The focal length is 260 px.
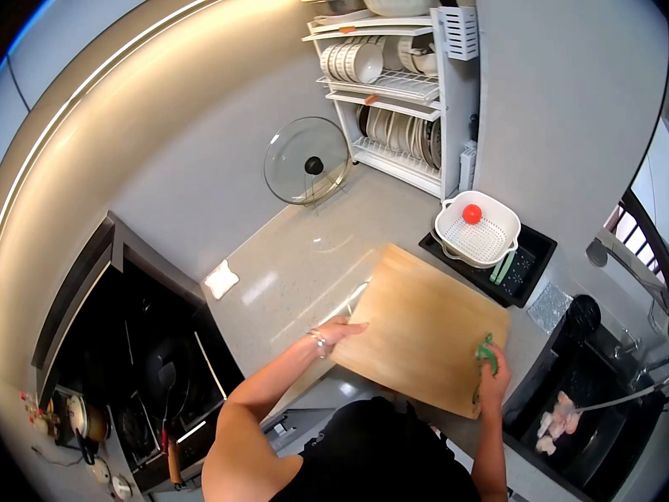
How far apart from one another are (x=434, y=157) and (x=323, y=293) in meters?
0.541

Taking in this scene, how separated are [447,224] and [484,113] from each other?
352 mm

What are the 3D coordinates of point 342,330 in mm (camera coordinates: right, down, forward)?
(16, 155, 485)

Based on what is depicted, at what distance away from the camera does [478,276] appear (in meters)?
0.638

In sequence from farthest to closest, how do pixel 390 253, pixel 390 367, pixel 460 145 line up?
1. pixel 460 145
2. pixel 390 253
3. pixel 390 367

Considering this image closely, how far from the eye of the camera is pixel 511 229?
25.42 inches

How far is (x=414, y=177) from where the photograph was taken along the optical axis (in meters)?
0.861

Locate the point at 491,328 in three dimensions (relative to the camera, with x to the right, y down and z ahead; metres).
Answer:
(0.381, 0.192, 0.524)

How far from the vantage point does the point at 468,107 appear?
1.861ft

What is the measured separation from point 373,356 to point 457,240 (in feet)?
1.446

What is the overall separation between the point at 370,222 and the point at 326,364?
18.73 inches

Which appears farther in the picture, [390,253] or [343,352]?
[390,253]

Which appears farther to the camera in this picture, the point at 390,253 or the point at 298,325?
the point at 298,325

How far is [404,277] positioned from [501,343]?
323 mm

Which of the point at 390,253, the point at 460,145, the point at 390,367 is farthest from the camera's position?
the point at 460,145

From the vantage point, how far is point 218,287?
2.832 ft

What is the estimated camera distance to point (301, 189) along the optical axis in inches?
40.69

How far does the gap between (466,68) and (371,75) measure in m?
0.274

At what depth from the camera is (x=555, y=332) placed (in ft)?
1.588

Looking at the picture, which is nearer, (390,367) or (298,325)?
(390,367)

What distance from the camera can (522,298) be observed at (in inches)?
20.01

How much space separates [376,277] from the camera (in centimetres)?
53.9

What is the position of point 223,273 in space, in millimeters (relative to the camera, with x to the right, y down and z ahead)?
(-416, 83, 903)
